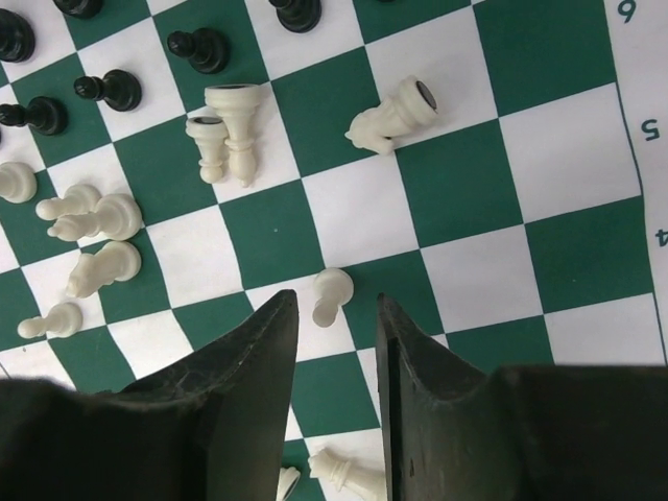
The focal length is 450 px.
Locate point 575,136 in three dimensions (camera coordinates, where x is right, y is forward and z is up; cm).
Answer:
(8.0, 14.4, 3.8)

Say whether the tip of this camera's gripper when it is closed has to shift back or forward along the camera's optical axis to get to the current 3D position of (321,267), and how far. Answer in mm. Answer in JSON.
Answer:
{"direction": "forward", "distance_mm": 29}

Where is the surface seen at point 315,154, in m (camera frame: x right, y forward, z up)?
(-0.007, 0.168, 0.036)

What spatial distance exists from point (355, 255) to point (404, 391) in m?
0.102

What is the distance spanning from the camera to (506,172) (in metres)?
0.152

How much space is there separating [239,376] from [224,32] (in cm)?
13.4

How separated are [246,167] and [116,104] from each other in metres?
0.057

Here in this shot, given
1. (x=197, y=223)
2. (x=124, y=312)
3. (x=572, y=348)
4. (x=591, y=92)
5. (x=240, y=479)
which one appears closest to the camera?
(x=240, y=479)

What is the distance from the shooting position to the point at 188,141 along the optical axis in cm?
17.9

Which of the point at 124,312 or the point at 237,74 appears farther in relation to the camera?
the point at 124,312

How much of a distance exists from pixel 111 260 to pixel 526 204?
0.540 ft

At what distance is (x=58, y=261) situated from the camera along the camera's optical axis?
0.211m

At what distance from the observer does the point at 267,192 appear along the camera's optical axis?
0.176 m

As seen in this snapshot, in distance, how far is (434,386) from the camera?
2.71 inches

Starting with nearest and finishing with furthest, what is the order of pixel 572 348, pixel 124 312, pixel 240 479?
1. pixel 240 479
2. pixel 572 348
3. pixel 124 312

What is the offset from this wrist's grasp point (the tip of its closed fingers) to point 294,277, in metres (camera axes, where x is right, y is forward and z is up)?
(-0.016, 0.033, 0.006)

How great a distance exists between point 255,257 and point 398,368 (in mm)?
111

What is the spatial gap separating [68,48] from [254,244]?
10.8cm

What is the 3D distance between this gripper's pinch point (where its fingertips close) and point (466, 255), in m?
0.052

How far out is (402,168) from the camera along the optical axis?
0.161 meters

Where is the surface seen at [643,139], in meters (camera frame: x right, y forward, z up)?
(0.100, 0.139, 0.036)

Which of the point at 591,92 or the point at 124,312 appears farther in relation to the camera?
the point at 124,312

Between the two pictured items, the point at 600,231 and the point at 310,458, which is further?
the point at 310,458

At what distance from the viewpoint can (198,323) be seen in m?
0.200

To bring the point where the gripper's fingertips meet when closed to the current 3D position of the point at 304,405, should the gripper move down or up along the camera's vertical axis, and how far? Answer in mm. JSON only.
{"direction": "down", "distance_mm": 51}

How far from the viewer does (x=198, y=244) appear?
190 mm

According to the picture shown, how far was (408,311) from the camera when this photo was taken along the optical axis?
17.4 cm
